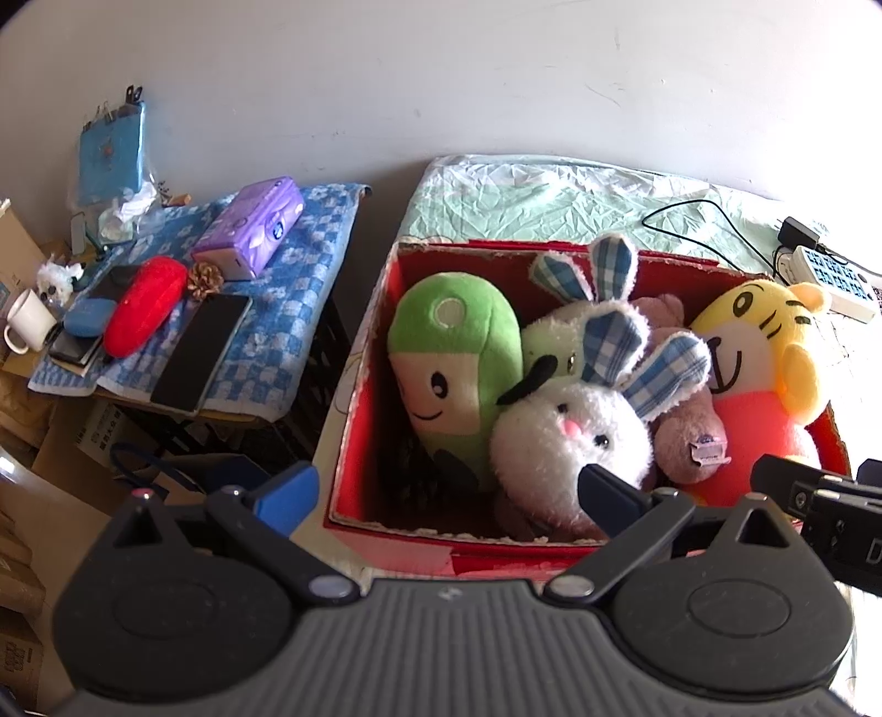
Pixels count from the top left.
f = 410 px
The green doll @ <458, 353> reaches the red cardboard box @ <359, 386> after moving, by the camera's directions, 5.0 cm left, 1.7 cm down and 0.1 cm back.
To place the mauve bear at the red cardboard box @ <359, 386>, the robot would have to move it horizontally to the left in the image.
